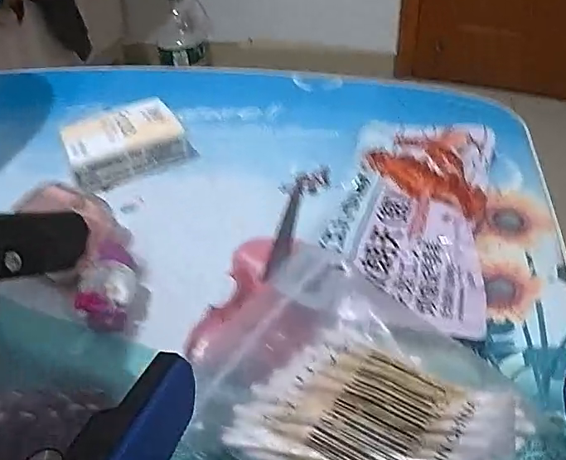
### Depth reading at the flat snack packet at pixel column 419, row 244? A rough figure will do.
The camera sees the flat snack packet at pixel column 419, row 244 at a depth of 196 mm.

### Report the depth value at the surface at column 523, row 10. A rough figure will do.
The picture puts the surface at column 523, row 10 at a depth of 1302 mm.

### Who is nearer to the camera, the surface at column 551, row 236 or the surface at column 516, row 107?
Between the surface at column 551, row 236 and the surface at column 516, row 107, the one that comes first in depth is the surface at column 551, row 236.

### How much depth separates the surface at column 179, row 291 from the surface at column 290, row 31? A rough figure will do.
With the surface at column 179, row 291 set to zero depth, the surface at column 290, row 31 sits at 1389 mm.

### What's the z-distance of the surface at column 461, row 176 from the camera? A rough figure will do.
From the lens, the surface at column 461, row 176 is about 231 mm away.

